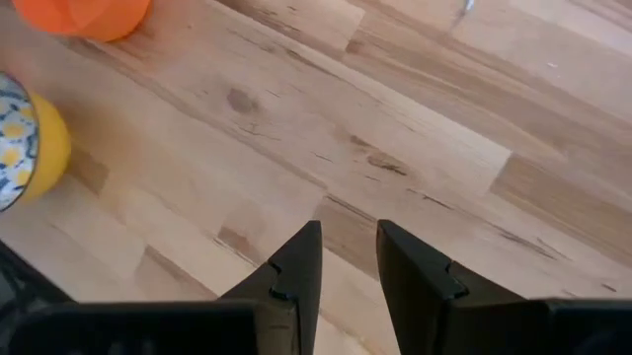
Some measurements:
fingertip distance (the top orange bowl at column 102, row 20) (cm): 28
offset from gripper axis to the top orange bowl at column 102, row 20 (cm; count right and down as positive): [-19, -8]
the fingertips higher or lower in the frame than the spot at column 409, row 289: higher
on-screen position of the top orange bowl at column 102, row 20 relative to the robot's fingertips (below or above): above
